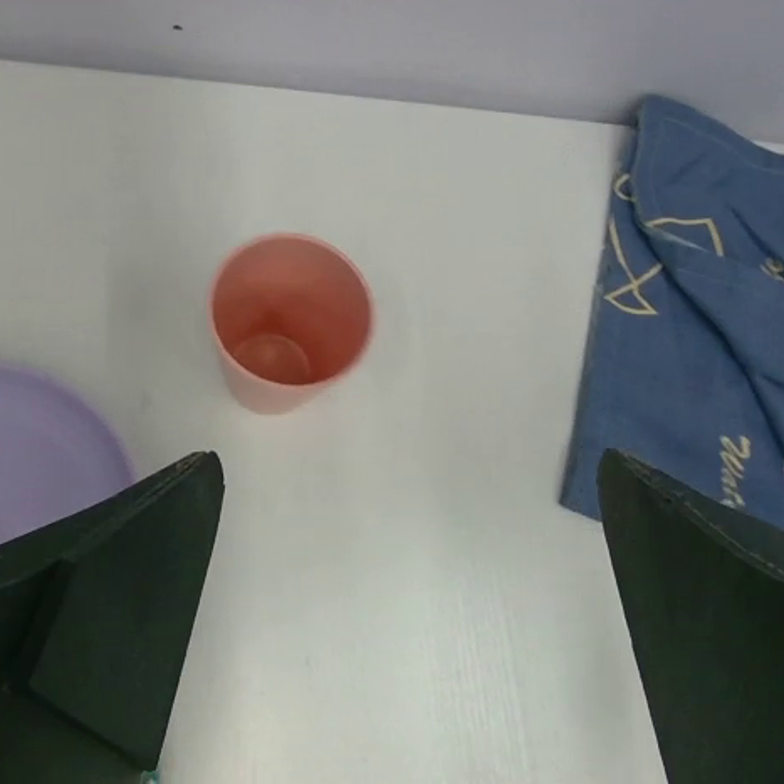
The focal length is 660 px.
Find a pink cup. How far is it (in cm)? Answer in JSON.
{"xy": [291, 301], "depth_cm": 42.3}
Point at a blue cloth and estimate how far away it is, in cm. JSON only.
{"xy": [736, 376], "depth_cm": 57.4}
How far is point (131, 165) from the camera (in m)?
0.474
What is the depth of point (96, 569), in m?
0.092
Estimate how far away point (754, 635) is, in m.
0.081
